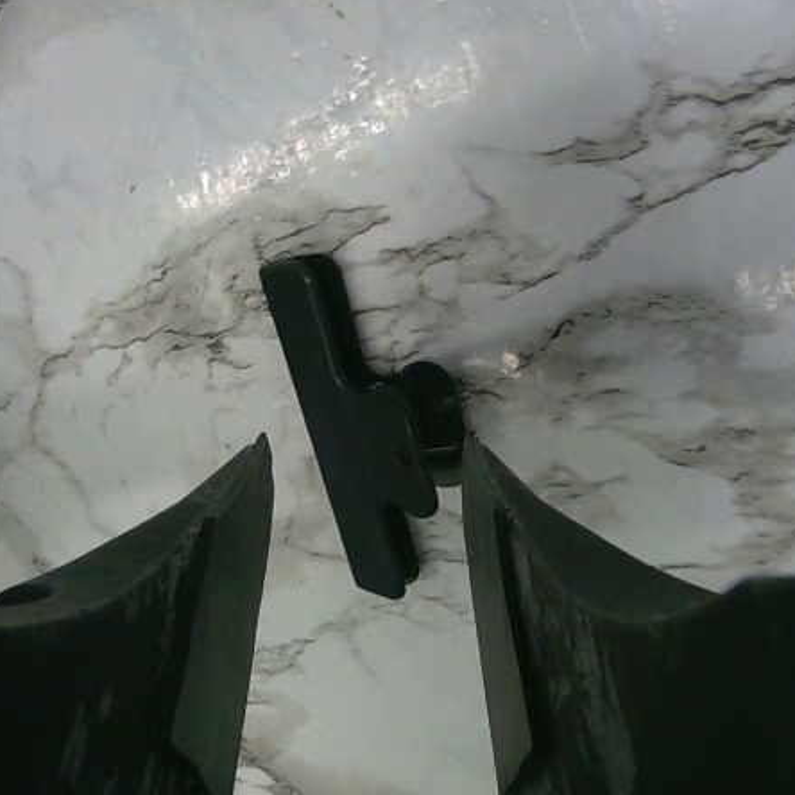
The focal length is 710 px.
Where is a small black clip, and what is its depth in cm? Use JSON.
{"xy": [387, 435], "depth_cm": 17.5}
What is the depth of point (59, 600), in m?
0.073
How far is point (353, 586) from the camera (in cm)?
22.1
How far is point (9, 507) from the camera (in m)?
0.266
